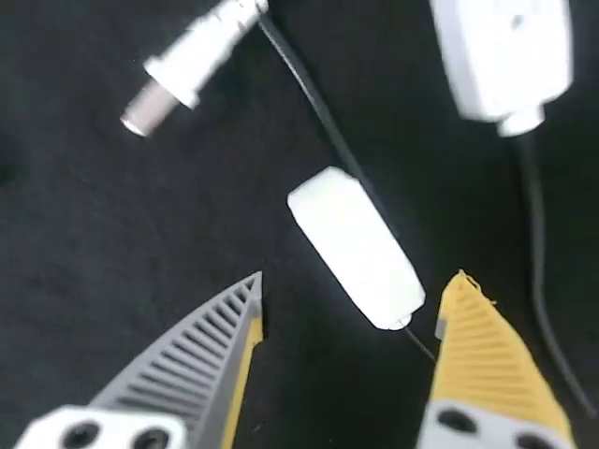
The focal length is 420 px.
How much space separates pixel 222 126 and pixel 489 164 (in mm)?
94

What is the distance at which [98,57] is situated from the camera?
5.16 inches

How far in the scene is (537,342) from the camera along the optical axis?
17.2 centimetres

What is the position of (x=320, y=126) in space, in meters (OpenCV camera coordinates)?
(0.010, -0.031, 0.142)

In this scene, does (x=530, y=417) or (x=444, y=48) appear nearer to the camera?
(x=530, y=417)

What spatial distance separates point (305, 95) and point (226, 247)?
5.9 centimetres

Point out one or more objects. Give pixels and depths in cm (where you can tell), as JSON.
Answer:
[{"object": "black cloth", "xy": [104, 215], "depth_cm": 14.4}, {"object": "oblong white socket", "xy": [356, 249]}, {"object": "loose plug", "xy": [192, 61], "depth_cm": 12.0}]

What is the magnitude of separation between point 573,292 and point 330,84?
0.124 m

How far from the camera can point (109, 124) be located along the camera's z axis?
0.136m

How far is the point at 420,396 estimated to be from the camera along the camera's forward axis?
0.175m

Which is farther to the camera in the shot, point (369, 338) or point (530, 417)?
point (369, 338)

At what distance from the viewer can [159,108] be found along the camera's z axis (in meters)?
0.125

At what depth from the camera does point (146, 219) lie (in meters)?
0.146

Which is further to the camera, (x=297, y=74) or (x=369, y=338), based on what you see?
(x=369, y=338)

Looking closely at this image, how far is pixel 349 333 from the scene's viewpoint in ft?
0.538

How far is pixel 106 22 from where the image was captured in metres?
0.129

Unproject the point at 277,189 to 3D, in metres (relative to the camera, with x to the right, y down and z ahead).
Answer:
(-0.004, -0.010, 0.146)

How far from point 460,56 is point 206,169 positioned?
0.087 metres
